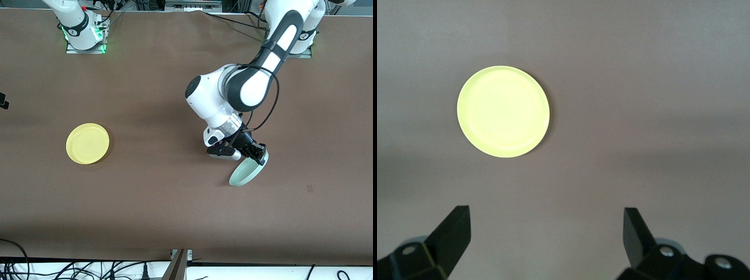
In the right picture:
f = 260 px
Along the approach axis only, how far from the fingertips to the yellow plate seen at column 503, row 121?
(A) 0.375 metres
(B) 0.082 metres
(C) 0.175 metres
Answer:
A
How far is the yellow plate seen at column 503, row 121 laterally from where the fingertips are?
(A) 0.115 metres to the right
(B) 0.115 metres to the left
Answer:
B
Teleop check: in the wrist view, should I jog up or down to line up with the yellow plate seen at column 503, row 121, and how far? (Unit: m)
Answer:
0.011 metres up
